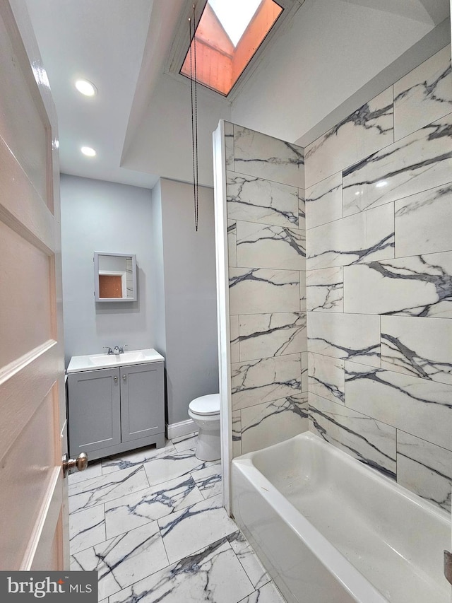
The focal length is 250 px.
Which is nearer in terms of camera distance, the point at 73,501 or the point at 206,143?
the point at 73,501

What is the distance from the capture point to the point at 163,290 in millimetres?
2666

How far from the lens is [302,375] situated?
2.00 m

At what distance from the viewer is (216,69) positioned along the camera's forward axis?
7.05 feet

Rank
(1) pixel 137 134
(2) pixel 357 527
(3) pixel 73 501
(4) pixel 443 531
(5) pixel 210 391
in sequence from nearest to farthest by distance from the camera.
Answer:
(4) pixel 443 531 → (2) pixel 357 527 → (3) pixel 73 501 → (1) pixel 137 134 → (5) pixel 210 391

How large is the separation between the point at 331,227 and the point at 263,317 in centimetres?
81

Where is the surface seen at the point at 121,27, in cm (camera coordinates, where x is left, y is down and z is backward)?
(51, -133, -121)

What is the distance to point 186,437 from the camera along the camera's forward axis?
2.69m

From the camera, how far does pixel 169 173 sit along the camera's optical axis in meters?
2.60

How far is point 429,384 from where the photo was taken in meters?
1.30

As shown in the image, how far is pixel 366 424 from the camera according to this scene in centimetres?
159

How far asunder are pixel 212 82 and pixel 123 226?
5.34 feet

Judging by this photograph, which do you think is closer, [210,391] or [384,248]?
[384,248]

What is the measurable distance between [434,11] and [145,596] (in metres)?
3.07

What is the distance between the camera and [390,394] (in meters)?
1.47

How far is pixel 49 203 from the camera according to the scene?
74 centimetres

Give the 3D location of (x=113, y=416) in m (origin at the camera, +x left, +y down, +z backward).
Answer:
(1.04, 1.07, -2.31)

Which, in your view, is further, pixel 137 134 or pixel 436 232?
pixel 137 134

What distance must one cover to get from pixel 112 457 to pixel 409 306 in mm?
2735

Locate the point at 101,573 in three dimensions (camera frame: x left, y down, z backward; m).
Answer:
(0.68, 1.48, -1.36)

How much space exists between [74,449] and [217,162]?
261 cm

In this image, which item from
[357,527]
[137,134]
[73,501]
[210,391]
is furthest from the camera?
[210,391]

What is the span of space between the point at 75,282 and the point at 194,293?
4.09 ft
